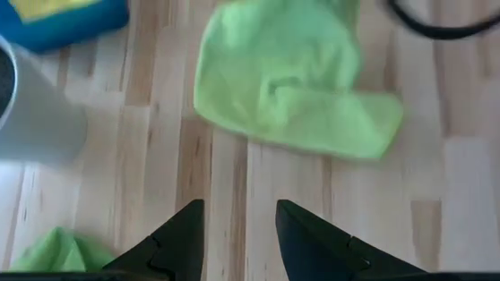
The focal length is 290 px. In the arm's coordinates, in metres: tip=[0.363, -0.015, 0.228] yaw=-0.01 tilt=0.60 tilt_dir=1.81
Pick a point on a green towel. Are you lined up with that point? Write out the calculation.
Green towel: pixel (280, 66)
Going straight down, the gripper lands at: (263, 225)
Offset right in the image ≈ 0.028 m
Offset up in the image ≈ 0.193 m
Image right, in the arm's axes = (cos(yaw), sin(yaw)) = (cos(-0.01), sin(-0.01)) = (1.000, -0.010)
Image up, in the arm's axes = (-sin(yaw), cos(yaw)) = (0.010, 1.000)
Move = offset right · image right + offset up · image up = 0.028 · (1.000, -0.010) + 0.193 · (0.010, 1.000) = (0.030, 0.193) m
Target = tip + move = (0.363, -0.015) + (0.030, 0.193) = (0.393, 0.178) m
Length of the move = √(0.030² + 0.193²) = 0.195 m
Lined up (within 0.02 m)? 0.195 ≥ 0.02, so no
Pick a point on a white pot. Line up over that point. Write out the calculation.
White pot: pixel (38, 131)
Going straight down, the gripper lands at: (263, 225)
Offset right in the image ≈ -0.232 m
Offset up in the image ≈ 0.099 m
Image right, in the arm's axes = (cos(yaw), sin(yaw)) = (cos(-0.01), sin(-0.01)) = (1.000, -0.010)
Image up, in the arm's axes = (-sin(yaw), cos(yaw)) = (0.010, 1.000)
Move = offset right · image right + offset up · image up = -0.232 · (1.000, -0.010) + 0.099 · (0.010, 1.000) = (-0.231, 0.101) m
Target = tip + move = (0.363, -0.015) + (-0.231, 0.101) = (0.132, 0.086) m
Length of the move = √((-0.231)² + 0.101²) = 0.252 m
Lined up to begin with (within 0.02 m)? 0.252 ≥ 0.02, so no
